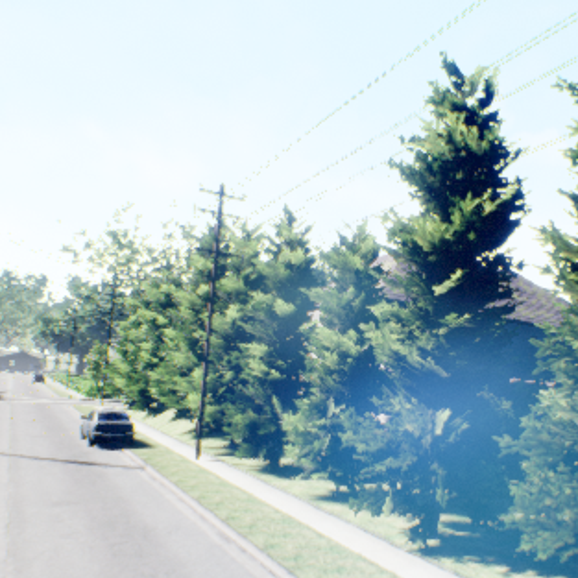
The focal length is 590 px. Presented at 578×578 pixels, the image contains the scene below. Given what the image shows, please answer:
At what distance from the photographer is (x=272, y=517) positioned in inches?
595

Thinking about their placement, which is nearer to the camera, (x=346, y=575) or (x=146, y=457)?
(x=346, y=575)

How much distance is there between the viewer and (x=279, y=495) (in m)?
18.1

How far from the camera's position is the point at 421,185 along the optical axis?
1493cm

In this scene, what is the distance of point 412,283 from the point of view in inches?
562

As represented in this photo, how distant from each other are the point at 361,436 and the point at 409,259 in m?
4.70

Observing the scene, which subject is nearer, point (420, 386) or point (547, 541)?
point (547, 541)

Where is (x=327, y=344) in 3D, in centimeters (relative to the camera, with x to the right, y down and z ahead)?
(134, 183, 1891)

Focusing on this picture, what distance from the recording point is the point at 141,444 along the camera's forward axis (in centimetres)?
2944

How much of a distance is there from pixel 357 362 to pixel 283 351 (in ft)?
19.2

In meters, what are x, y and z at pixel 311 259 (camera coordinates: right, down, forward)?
(1.07, -1.14, 24.81)

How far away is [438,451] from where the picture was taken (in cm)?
1259

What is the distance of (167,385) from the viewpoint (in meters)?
35.9

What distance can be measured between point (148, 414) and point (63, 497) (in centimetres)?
2781

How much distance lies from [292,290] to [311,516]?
1071cm

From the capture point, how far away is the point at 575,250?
9970 millimetres

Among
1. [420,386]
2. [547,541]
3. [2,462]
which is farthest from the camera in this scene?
[2,462]

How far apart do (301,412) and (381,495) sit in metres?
4.86

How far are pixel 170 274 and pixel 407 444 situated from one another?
32734 millimetres

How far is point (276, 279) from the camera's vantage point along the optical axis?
24.3 m

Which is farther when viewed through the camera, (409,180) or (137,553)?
(409,180)

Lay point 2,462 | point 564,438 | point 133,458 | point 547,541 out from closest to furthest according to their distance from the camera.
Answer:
point 547,541 → point 564,438 → point 2,462 → point 133,458

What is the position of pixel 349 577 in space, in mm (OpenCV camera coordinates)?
(1165, 5425, 10580)
